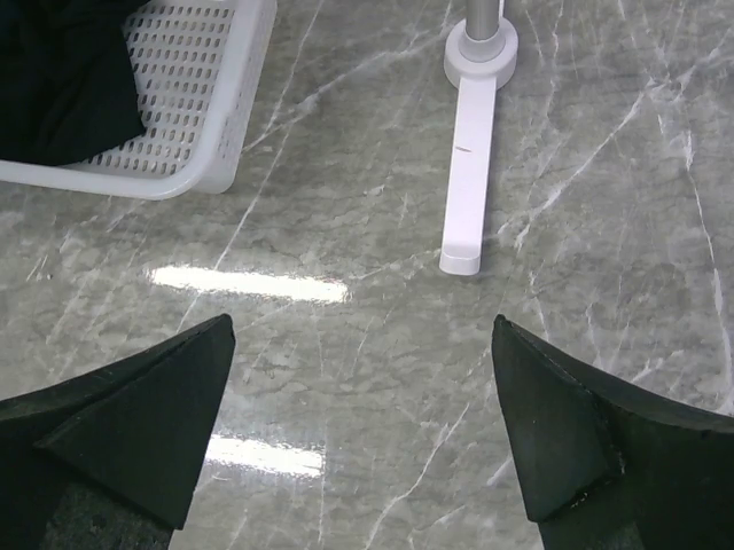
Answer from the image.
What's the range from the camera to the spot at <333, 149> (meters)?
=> Around 0.387 m
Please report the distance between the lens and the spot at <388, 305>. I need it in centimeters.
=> Around 35.7 cm
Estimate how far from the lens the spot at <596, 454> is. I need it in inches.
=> Around 3.0 in
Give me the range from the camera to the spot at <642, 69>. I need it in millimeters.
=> Around 361 mm
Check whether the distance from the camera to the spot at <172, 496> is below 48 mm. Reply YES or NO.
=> NO
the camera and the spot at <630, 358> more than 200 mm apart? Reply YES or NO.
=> YES
